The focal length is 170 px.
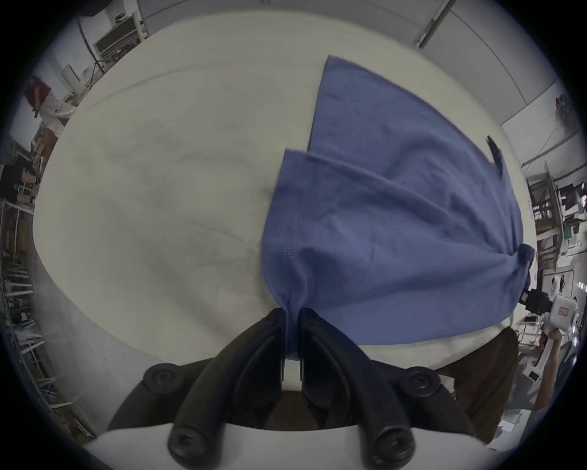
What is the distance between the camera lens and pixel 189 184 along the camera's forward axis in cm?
11.5

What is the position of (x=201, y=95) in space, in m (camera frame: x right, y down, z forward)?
(-0.088, -0.134, 0.114)

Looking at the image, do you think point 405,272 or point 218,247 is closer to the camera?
point 218,247

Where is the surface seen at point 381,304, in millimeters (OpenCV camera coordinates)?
(95, 74, 164)

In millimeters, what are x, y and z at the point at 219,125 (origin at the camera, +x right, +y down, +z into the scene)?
(-62, -92, 118)

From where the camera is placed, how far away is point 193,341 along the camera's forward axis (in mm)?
115

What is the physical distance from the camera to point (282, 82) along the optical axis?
12.3 cm

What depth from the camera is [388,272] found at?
16.2cm

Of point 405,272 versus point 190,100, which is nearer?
point 190,100

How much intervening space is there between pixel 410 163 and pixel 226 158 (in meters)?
0.205

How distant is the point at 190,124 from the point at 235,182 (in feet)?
0.246

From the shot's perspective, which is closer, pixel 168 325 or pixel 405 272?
pixel 168 325

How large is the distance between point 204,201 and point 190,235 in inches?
1.12

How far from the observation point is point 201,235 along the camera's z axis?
0.388ft

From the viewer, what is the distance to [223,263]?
12.2 cm

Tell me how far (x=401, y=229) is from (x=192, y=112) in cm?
24.4

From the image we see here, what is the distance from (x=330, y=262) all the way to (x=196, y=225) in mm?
117

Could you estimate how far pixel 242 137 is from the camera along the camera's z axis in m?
0.121

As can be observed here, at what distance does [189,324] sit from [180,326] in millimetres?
11

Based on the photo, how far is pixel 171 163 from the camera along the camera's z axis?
115 mm

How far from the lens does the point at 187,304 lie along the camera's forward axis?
11.8 centimetres
